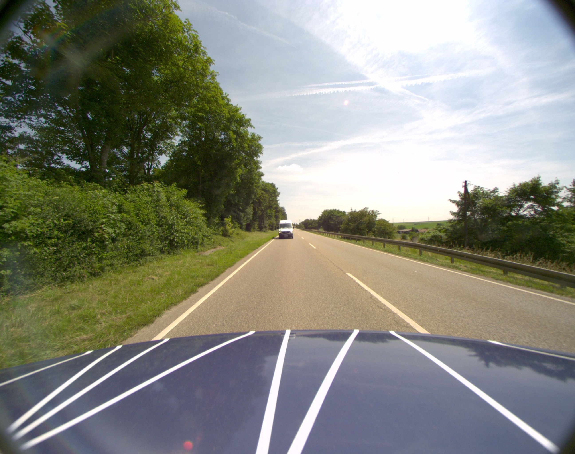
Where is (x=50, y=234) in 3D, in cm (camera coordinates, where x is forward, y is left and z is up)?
(504, 594, -14)

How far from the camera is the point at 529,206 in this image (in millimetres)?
22544

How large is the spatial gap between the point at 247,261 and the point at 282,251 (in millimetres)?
4185

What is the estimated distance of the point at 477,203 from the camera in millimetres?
26404

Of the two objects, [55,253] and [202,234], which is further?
[202,234]

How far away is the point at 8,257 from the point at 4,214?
1.05 meters

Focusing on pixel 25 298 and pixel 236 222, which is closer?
pixel 25 298

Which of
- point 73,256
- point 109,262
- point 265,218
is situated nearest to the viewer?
point 73,256

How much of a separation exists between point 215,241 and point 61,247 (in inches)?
427

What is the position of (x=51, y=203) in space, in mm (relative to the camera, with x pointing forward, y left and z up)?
(5292, 6207, 663)

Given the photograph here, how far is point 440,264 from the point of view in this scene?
858 cm

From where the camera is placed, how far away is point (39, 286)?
15.7ft

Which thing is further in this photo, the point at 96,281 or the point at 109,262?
the point at 109,262

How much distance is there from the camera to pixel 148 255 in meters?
8.47

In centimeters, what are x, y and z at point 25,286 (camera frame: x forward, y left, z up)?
(456, 594, -130)

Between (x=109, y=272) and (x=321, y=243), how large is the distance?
1516cm

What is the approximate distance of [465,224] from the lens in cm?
2478

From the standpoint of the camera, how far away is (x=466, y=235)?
81.3ft

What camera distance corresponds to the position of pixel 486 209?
928 inches

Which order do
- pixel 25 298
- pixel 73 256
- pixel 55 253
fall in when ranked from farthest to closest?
pixel 73 256, pixel 55 253, pixel 25 298

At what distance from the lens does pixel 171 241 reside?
31.7ft

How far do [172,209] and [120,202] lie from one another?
3591 mm

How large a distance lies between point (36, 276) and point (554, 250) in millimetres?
35086
